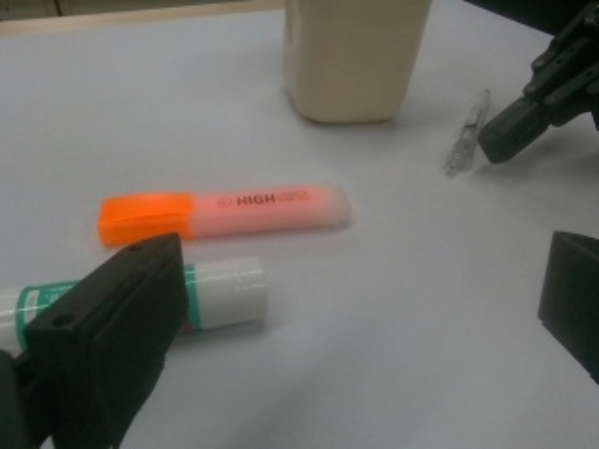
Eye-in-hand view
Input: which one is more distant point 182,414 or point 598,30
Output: point 598,30
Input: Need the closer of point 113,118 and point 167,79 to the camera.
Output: point 113,118
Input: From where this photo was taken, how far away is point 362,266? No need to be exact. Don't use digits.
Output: twenty centimetres
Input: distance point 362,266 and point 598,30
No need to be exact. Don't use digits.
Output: twenty-one centimetres
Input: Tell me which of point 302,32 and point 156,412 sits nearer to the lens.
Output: point 156,412
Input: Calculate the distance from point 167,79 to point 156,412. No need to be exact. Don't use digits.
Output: twenty-six centimetres
